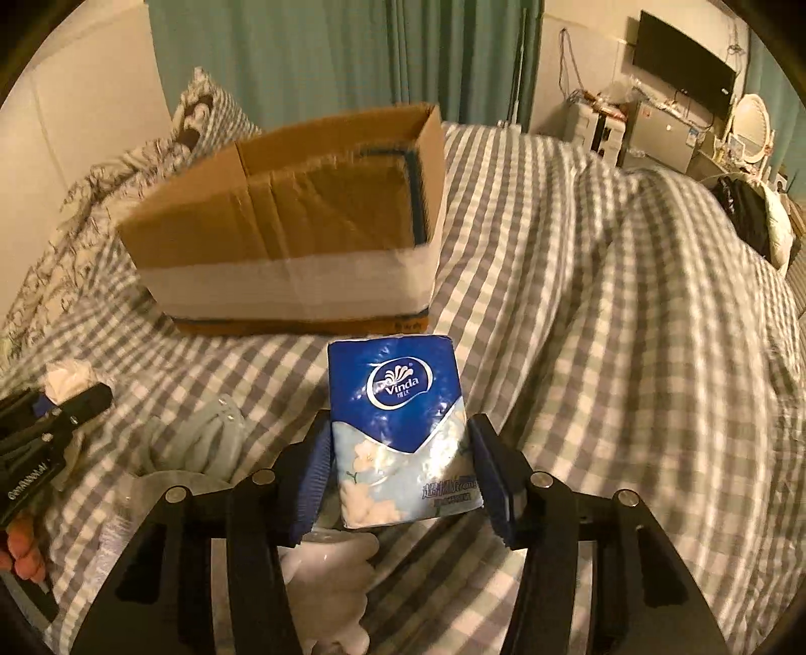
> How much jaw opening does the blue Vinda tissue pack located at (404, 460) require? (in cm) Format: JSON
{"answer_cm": 5}
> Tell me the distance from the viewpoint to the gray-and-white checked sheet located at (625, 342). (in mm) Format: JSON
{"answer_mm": 159}
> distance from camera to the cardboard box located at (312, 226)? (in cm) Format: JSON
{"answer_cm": 13}
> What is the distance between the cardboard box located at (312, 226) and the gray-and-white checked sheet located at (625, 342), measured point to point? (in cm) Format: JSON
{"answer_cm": 19}
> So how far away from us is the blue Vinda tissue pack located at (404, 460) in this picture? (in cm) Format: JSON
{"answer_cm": 10}
